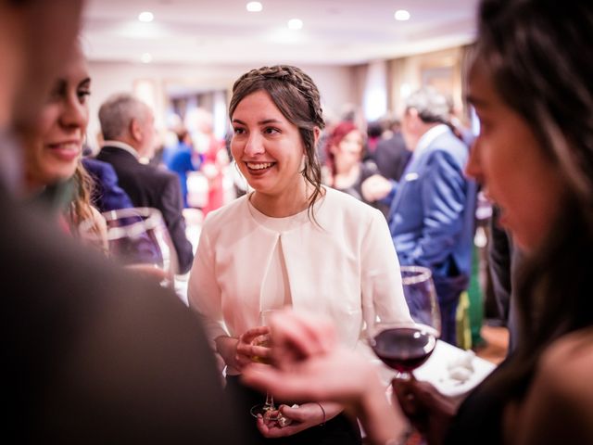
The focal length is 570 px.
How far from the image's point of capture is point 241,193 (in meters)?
4.79

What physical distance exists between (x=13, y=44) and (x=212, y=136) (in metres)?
7.78

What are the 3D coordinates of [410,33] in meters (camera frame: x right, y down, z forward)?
(2.27, -3.74, 11.35)

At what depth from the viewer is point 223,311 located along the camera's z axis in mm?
1665

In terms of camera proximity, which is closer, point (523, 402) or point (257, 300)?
point (523, 402)

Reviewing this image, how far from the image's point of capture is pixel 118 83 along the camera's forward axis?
1256cm

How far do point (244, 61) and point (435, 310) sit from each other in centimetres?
1278

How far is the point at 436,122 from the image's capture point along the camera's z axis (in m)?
3.50

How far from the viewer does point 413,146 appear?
3.96 metres

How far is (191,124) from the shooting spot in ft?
29.0

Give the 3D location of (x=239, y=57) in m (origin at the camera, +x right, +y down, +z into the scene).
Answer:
(-1.25, -3.62, 12.58)

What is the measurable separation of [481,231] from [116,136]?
13.0 feet

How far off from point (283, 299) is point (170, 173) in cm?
177

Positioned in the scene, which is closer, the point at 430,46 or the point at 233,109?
the point at 233,109

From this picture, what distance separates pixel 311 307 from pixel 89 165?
5.67 ft

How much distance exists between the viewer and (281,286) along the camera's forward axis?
64.1 inches

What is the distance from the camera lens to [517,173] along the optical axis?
0.71 metres

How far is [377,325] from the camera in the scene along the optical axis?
1051mm

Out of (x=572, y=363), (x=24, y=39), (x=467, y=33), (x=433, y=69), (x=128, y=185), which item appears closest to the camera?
(x=24, y=39)

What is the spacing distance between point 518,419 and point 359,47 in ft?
42.5

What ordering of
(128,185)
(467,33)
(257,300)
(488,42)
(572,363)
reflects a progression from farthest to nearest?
(467,33) → (128,185) → (257,300) → (488,42) → (572,363)

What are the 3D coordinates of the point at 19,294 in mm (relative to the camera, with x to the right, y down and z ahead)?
(-193, 50, 400)

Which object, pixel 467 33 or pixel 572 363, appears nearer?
pixel 572 363
